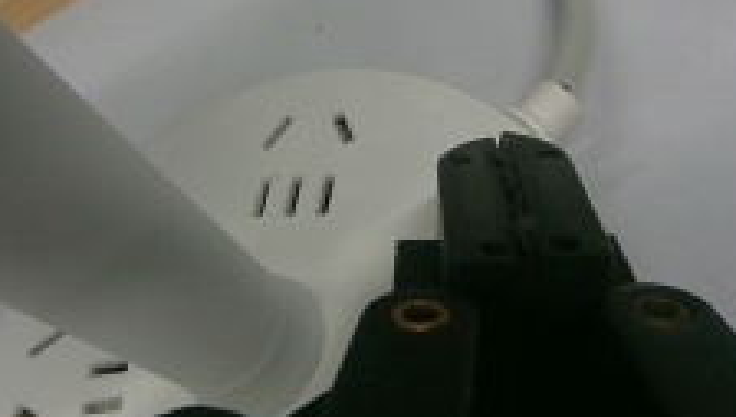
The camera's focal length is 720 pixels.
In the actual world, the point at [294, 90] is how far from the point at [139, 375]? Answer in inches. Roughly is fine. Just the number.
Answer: 2
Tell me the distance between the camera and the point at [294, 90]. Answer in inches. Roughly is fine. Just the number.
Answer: 6
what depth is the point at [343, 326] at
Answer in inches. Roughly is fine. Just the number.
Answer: 4
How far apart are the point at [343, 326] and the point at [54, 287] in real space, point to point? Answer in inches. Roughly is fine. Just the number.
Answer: 2
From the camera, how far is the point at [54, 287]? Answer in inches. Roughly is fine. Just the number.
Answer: 3
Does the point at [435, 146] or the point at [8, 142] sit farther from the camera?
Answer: point at [435, 146]
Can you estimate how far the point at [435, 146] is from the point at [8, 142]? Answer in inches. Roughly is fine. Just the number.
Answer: 3
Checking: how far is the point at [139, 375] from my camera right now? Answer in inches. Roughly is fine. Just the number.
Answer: 5
